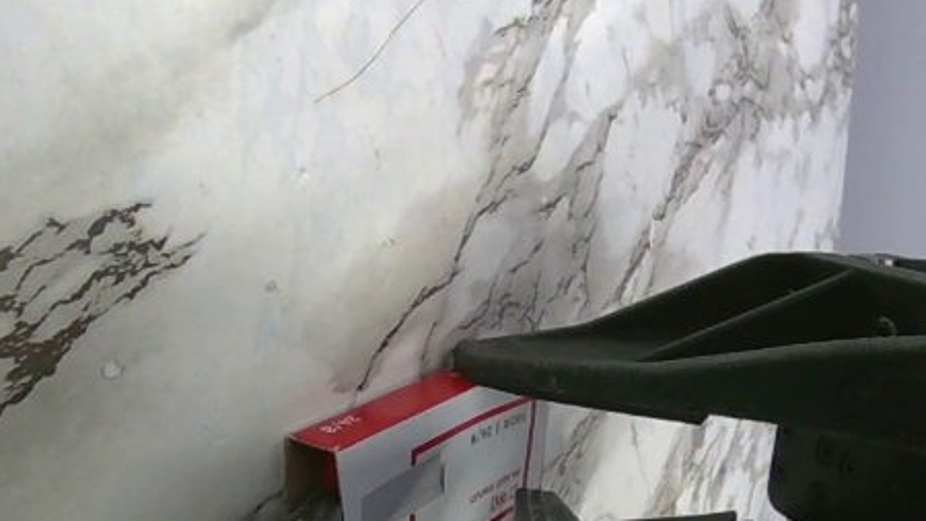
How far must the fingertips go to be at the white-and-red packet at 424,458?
That's about 1.6 cm.
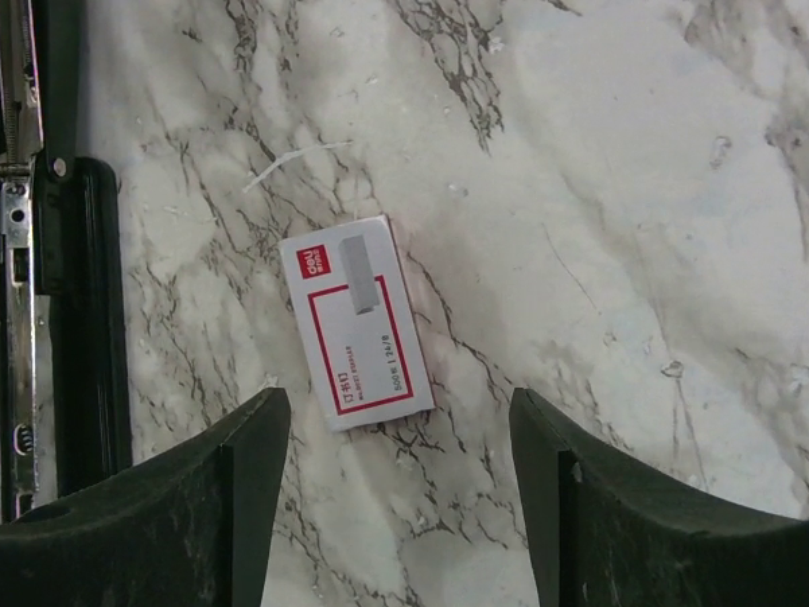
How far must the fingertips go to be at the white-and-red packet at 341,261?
That's about 6.8 cm.
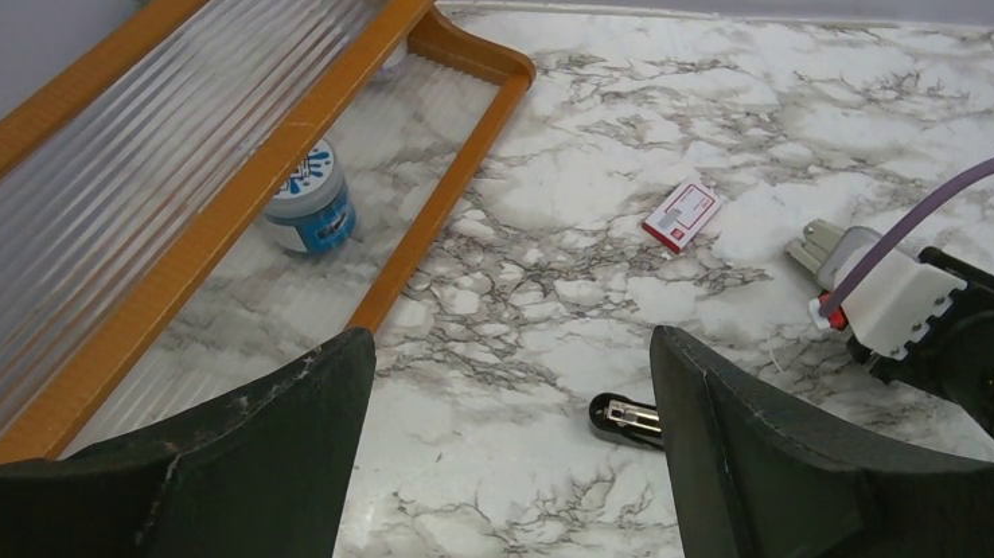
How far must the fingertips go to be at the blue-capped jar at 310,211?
That's about 29.8 cm.
